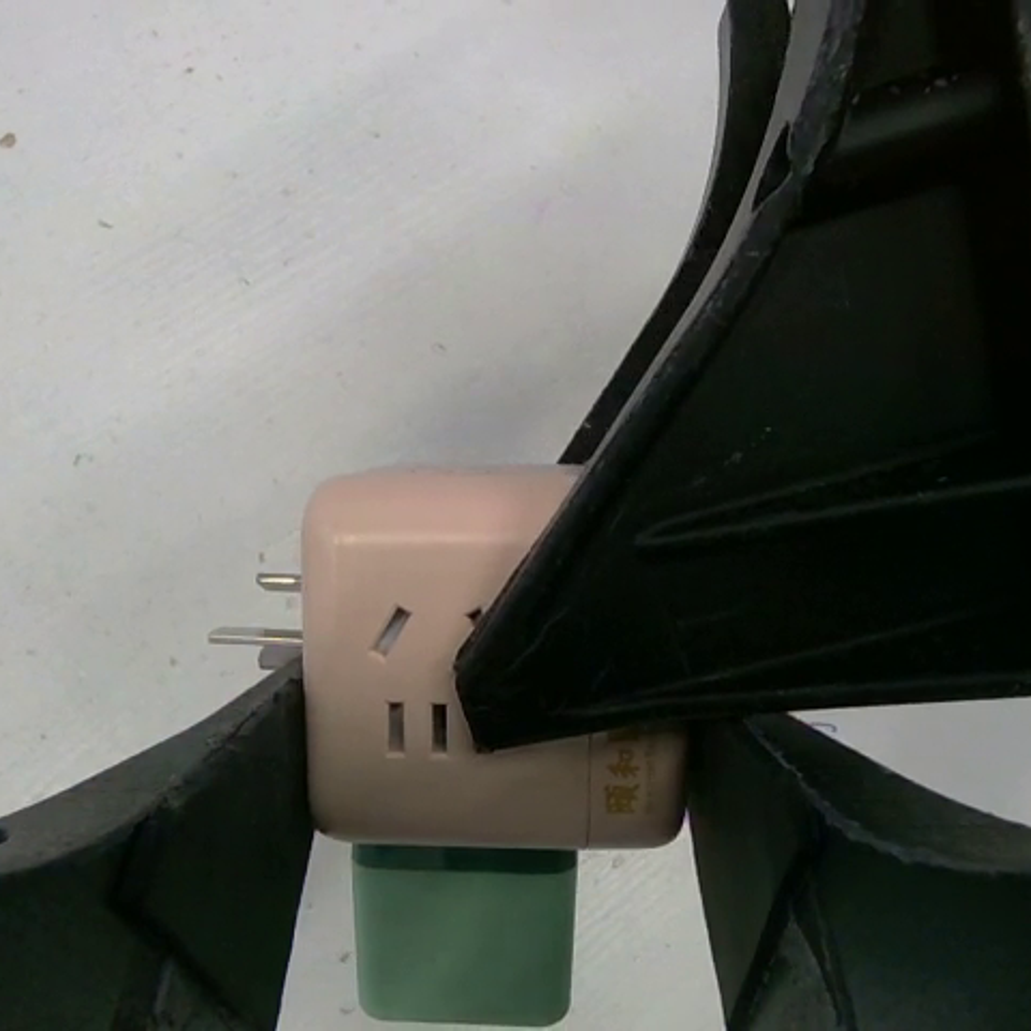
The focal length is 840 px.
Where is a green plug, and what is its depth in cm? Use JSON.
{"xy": [465, 946], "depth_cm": 14.7}
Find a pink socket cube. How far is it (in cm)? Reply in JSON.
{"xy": [407, 656], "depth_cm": 12.0}
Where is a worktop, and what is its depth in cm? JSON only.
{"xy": [67, 258], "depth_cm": 29.8}
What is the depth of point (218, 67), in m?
0.325
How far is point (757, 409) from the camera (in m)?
0.097
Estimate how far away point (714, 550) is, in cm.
10.2
